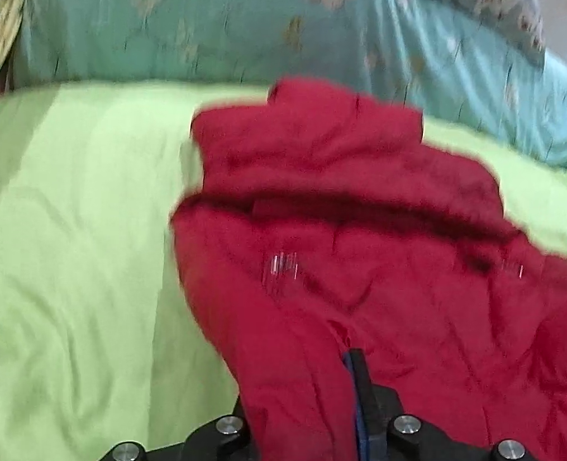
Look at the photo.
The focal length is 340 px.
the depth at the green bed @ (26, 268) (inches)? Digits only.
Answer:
10.2
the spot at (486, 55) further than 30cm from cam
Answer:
yes
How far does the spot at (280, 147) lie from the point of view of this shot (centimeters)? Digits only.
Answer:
35.5
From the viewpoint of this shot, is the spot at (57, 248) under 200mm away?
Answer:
no
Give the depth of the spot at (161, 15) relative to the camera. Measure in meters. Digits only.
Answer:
0.456
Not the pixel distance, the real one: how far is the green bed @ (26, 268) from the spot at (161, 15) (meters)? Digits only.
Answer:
0.428
